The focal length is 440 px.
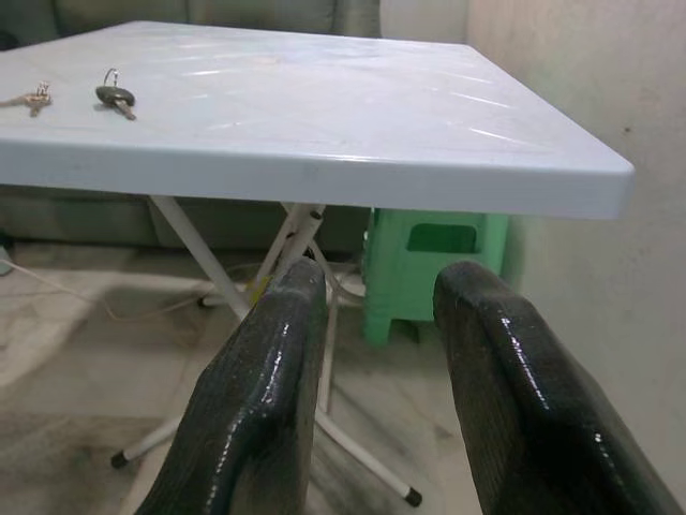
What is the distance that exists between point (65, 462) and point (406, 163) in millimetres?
939

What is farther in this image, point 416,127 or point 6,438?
point 6,438

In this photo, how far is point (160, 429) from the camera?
34.39 inches

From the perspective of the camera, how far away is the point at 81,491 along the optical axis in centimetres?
81.6

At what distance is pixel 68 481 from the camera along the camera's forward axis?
2.726 ft

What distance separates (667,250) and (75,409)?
113.6 cm

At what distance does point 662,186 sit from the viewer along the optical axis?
0.55 metres

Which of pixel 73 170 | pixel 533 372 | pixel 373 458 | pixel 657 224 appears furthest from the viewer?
pixel 373 458

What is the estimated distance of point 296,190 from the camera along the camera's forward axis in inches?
13.17

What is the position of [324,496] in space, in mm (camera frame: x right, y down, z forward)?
(-33, 467, 812)

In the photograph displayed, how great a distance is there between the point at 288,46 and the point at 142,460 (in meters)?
0.85

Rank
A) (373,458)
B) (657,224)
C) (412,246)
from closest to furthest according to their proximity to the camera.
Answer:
(657,224) → (373,458) → (412,246)

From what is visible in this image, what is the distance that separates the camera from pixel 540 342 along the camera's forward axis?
6.6 centimetres

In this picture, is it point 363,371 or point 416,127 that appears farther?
point 363,371

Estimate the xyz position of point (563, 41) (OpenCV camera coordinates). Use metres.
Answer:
(0.433, -0.406, 0.838)

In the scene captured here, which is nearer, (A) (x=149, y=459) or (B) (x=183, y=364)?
(A) (x=149, y=459)

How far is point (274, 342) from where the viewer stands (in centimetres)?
6.5

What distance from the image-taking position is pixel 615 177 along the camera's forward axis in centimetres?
32.6

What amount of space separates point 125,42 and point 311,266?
830 mm

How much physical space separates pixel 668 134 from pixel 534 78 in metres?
0.47

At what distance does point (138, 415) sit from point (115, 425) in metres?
0.05

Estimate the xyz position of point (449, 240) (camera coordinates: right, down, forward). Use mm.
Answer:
(259, -21, 1040)

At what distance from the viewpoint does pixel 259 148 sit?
32.8 cm
